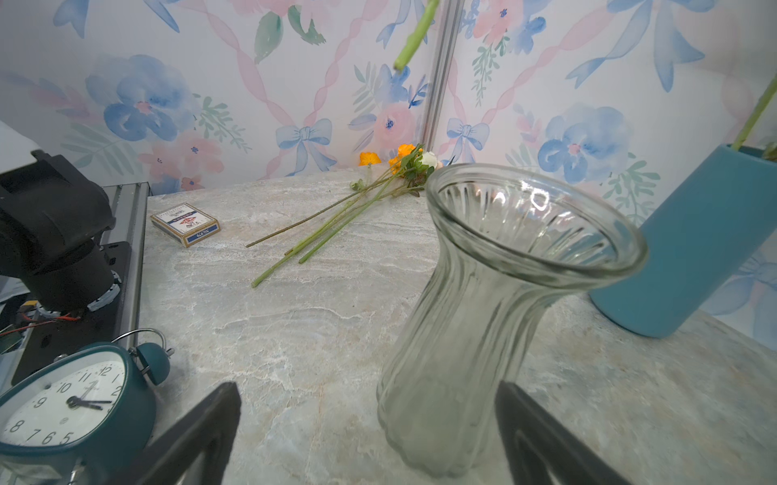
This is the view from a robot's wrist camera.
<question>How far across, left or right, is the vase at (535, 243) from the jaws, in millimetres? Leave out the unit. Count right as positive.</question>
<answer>+102</answer>
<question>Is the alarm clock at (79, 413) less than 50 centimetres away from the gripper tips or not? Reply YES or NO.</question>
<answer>YES.</answer>
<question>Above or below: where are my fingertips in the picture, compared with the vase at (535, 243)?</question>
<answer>Below.</answer>
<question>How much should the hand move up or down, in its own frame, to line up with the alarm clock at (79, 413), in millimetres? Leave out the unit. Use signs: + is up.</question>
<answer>-107</answer>
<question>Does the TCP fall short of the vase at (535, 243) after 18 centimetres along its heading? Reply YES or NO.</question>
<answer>NO.</answer>
